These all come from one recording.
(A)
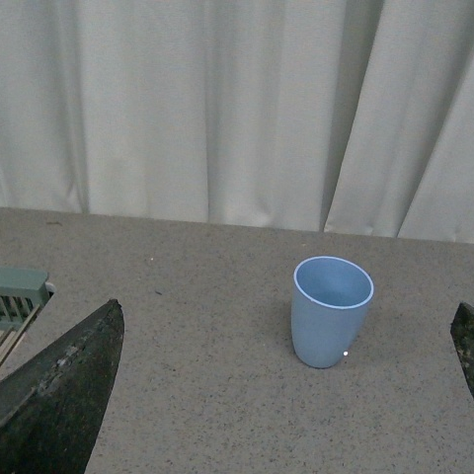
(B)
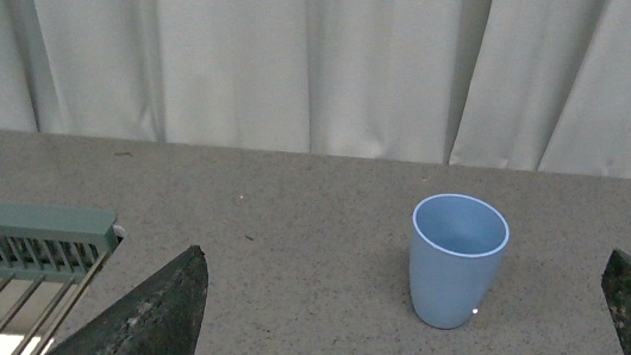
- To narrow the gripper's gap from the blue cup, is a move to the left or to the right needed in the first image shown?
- Right.
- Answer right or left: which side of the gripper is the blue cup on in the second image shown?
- Right.
